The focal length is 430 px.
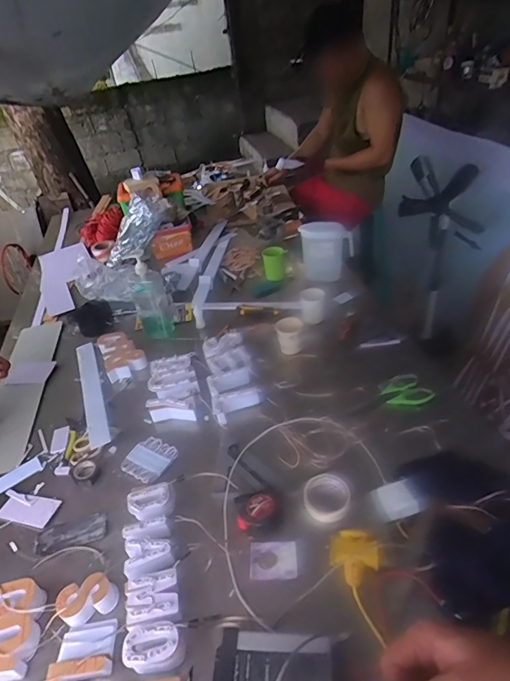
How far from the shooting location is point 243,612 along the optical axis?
2.322 ft

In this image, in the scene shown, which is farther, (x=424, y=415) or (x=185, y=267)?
(x=185, y=267)

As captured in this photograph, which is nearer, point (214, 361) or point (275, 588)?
point (275, 588)

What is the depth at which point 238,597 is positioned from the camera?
727mm

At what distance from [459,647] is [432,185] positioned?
1.772m

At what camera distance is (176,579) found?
0.730 m

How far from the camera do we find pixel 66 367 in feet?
4.203

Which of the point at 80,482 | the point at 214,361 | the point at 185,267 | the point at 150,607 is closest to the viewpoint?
the point at 150,607

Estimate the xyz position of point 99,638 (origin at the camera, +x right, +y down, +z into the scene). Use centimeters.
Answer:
(-25.0, 47.9, 68.5)

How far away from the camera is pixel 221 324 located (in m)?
1.396

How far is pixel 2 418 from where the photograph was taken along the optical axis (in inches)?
44.99

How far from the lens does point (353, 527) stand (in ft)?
2.559

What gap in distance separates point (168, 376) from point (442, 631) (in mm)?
883

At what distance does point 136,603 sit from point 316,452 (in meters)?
0.442

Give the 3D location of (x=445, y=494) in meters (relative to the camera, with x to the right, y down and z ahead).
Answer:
(0.346, 0.281, 0.775)

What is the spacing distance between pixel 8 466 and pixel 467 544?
989mm

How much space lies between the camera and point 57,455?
39.95 inches

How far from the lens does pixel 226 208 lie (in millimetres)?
2271

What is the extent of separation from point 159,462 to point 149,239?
1077mm

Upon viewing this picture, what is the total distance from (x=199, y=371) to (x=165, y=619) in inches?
22.96

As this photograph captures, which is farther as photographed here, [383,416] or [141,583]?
[383,416]

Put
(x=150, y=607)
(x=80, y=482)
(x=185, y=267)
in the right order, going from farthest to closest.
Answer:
(x=185, y=267)
(x=80, y=482)
(x=150, y=607)

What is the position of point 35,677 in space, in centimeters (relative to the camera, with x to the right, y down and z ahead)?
(-35.1, 53.9, 68.2)
